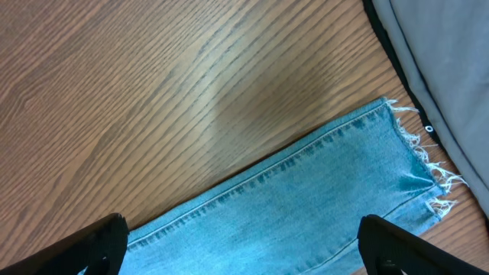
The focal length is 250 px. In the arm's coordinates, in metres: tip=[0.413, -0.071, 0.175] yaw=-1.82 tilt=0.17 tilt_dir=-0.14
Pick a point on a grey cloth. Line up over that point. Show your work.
Grey cloth: pixel (451, 69)
Spot straight below the gripper: (246, 125)
Gap right in the picture ≈ 0.198 m
Gap up in the picture ≈ 0.061 m
Picture right, in the arm's axes = (cos(yaw), sin(yaw)) = (cos(-1.82), sin(-1.82)) = (-0.247, -0.969)
Picture up, in the arm's axes = (-sin(yaw), cos(yaw)) = (0.969, -0.247)
Move = gap right × picture right + gap up × picture up = 0.198 × (-0.247, -0.969) + 0.061 × (0.969, -0.247) = (0.010, -0.207) m
Goal = tip + move = (0.413, -0.071) + (0.010, -0.207) = (0.423, -0.278) m
Length of the move = √(0.010² + (-0.207)²) = 0.207 m
Lined up to begin with (within 0.02 m)? 0.207 ≥ 0.02, so no
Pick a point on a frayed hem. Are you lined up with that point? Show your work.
Frayed hem: pixel (424, 172)
Spot straight below the gripper: (246, 125)
Gap right in the picture ≈ 0.200 m
Gap up in the picture ≈ -0.050 m
Picture right, in the arm's axes = (cos(yaw), sin(yaw)) = (cos(-1.82), sin(-1.82)) = (-0.247, -0.969)
Picture up, in the arm's axes = (-sin(yaw), cos(yaw)) = (0.969, -0.247)
Move = gap right × picture right + gap up × picture up = 0.200 × (-0.247, -0.969) + (-0.050) × (0.969, -0.247) = (-0.098, -0.181) m
Goal = tip + move = (0.413, -0.071) + (-0.098, -0.181) = (0.315, -0.252) m
Length of the move = √((-0.098)² + (-0.181)²) = 0.206 m
Lined up (within 0.02 m)? 0.206 ≥ 0.02, so no
